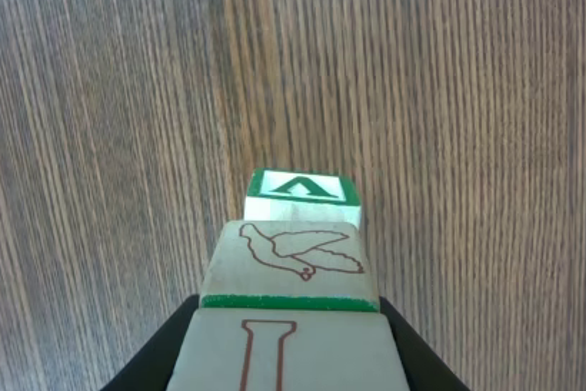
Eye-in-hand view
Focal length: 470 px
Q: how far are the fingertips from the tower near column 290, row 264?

0.015 m

